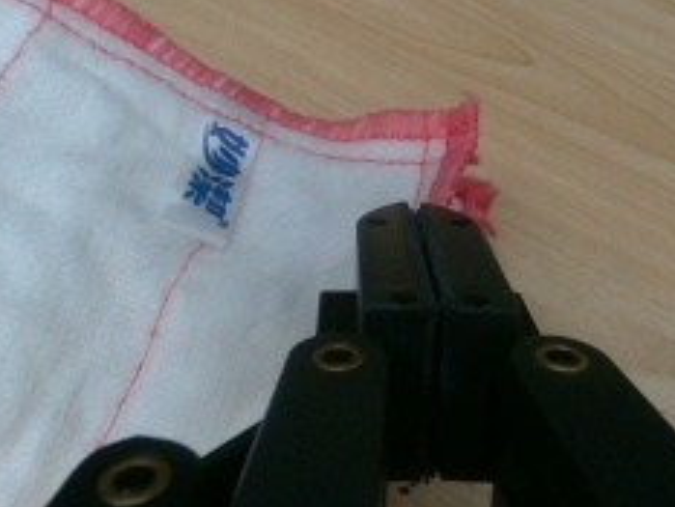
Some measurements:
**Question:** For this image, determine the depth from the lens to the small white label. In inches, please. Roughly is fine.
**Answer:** ~6 in

